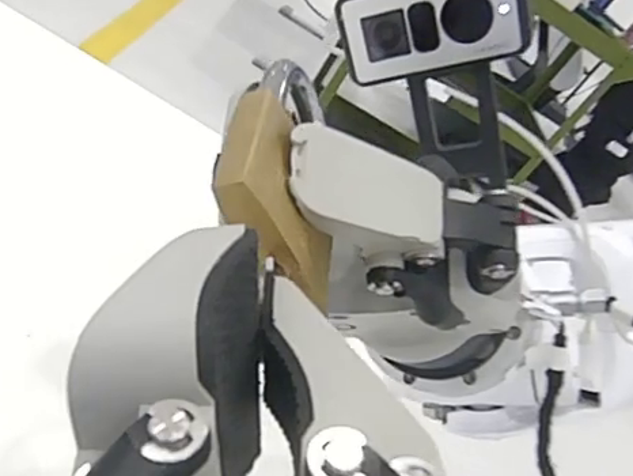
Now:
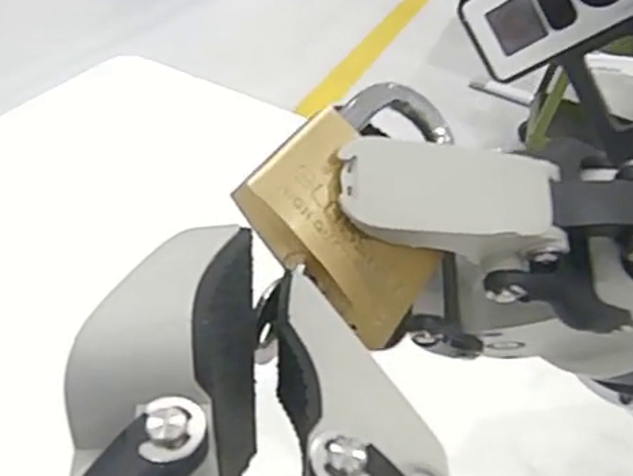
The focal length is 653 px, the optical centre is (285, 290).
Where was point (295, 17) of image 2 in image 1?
out of view
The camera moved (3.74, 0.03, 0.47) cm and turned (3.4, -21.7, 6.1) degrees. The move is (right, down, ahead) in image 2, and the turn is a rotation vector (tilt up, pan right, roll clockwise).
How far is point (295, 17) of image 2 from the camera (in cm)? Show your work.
Match in image 1: out of view, so can't triangulate
Estimated depth ≈ 268.1 cm
